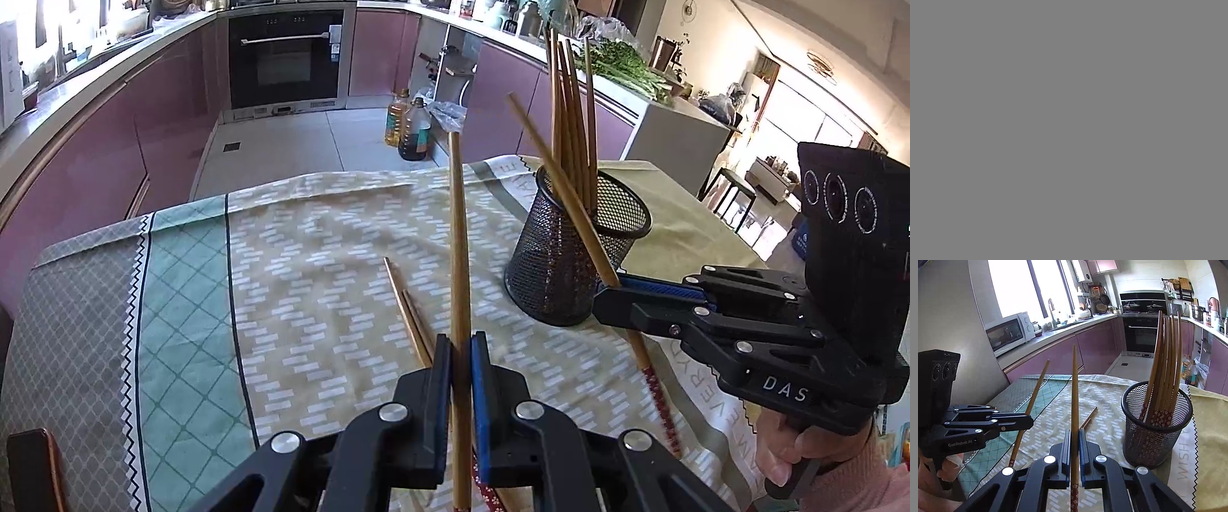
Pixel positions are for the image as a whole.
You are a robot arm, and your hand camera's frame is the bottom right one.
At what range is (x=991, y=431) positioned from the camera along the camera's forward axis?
0.116m

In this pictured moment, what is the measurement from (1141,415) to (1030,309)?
1.776m

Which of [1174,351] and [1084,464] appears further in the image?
[1174,351]

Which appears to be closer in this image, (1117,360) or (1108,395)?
(1108,395)

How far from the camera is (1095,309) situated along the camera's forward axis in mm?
2353

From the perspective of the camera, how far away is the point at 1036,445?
0.236m

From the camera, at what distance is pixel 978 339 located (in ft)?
1.409

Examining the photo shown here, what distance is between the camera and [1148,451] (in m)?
0.125

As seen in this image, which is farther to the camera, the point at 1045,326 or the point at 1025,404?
the point at 1045,326

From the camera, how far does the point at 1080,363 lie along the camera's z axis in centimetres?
122.9

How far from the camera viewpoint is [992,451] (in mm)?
238

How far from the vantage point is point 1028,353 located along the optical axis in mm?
759

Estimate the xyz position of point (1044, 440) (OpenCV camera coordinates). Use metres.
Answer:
(-0.056, 0.105, 0.244)

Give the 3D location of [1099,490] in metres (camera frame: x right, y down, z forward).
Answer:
(0.037, 0.140, 0.140)

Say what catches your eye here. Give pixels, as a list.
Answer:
- mesh holder (1149, 446)

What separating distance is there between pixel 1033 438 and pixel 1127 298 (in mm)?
2775

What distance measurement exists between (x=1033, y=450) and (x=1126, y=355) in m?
2.465

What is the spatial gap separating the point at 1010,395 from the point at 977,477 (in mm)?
309
